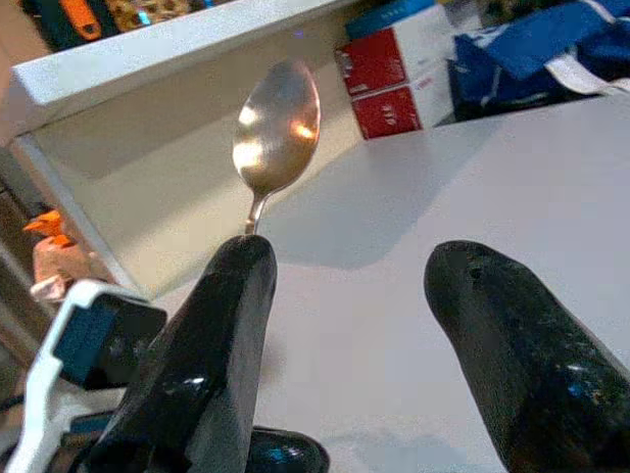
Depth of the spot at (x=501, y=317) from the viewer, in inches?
The camera is 2.7 inches from the spot at (x=501, y=317).
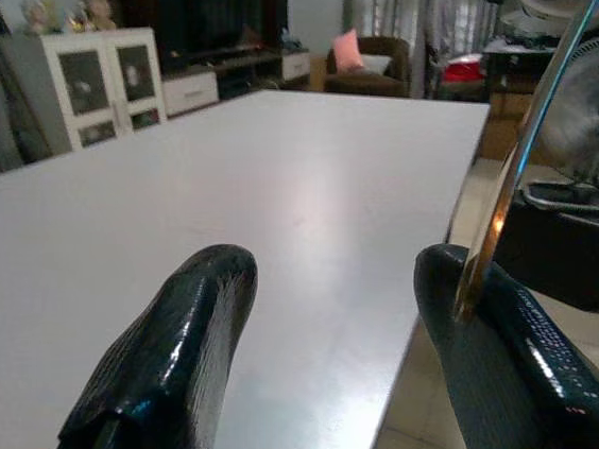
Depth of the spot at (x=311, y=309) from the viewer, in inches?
The camera is 15.2 inches from the spot at (x=311, y=309).
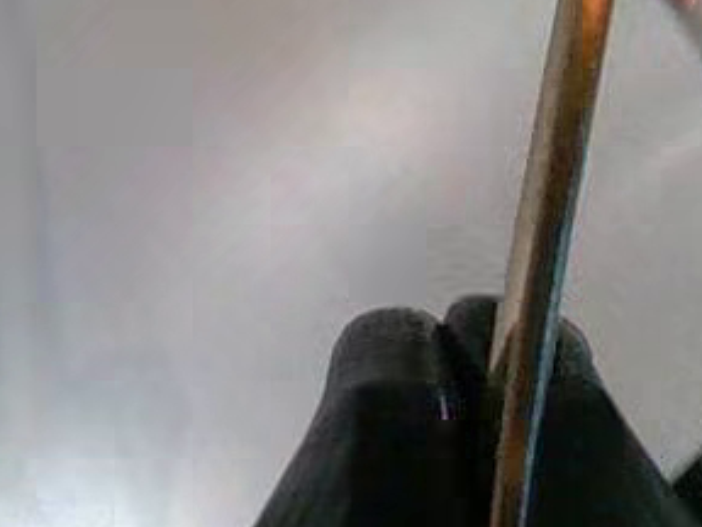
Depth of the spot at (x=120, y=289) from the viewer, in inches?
The camera is 8.7 inches from the spot at (x=120, y=289).
